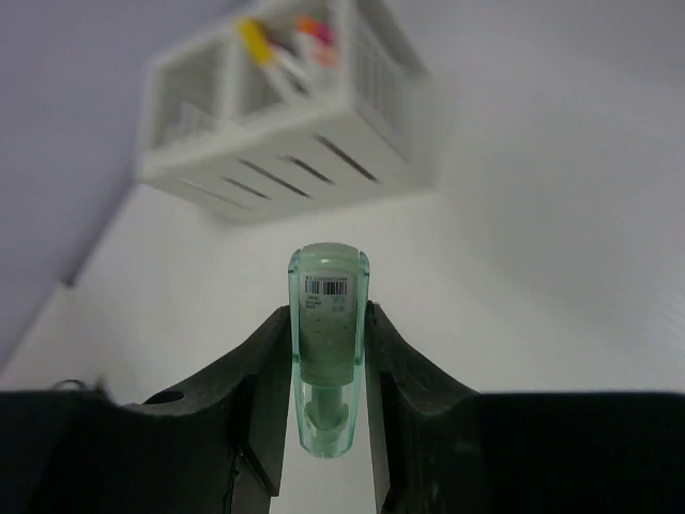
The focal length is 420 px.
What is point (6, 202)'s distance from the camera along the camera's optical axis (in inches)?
19.23

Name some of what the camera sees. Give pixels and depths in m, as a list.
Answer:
- translucent green capsule (328, 343): 0.136 m

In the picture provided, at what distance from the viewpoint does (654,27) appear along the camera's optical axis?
0.272m

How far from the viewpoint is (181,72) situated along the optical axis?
337 mm

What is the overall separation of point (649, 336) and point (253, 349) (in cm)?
23.9

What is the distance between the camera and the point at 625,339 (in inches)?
9.59

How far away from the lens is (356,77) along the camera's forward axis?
24.3cm

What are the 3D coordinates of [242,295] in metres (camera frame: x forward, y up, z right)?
(0.402, -0.033, -0.097)

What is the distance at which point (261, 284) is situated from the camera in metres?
0.392

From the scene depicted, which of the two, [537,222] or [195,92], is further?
[195,92]

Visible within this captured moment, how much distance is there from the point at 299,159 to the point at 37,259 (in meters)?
0.459

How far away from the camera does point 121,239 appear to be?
52.5cm

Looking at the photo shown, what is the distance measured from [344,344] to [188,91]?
0.984 ft

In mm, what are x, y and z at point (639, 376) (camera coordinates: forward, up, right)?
(237, -66, 167)

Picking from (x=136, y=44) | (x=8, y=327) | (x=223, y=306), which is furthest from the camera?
(x=8, y=327)

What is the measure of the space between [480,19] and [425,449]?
1.225 ft

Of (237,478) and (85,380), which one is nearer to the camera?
(237,478)

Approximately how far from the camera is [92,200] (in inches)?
21.56
